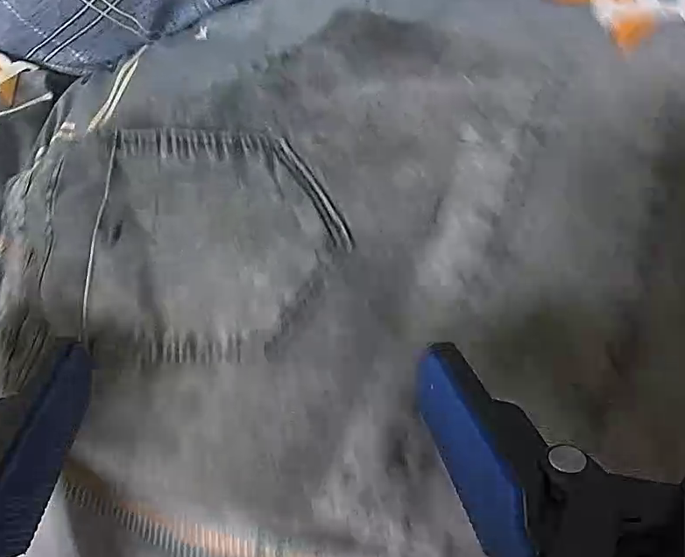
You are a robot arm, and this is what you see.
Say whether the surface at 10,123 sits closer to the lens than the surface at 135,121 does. nope
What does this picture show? A gripper with blue-padded fingers is positioned over a dark grey garment with a stitched patch pocket.
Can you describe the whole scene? A faded dark grey garment with a sewn-on pocket fills most of the view. Two blue and black gripper fingers reach in from the bottom left and bottom right. Blue fabric with pale lines is at the top left, and bits of orange and white show near the top corners.
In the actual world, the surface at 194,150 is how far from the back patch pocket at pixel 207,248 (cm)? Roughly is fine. 5 cm
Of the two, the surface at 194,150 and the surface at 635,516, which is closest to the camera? the surface at 635,516
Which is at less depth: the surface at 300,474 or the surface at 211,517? the surface at 300,474
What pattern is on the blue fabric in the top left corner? It has thin, pale crossing lines, like a check or plaid.
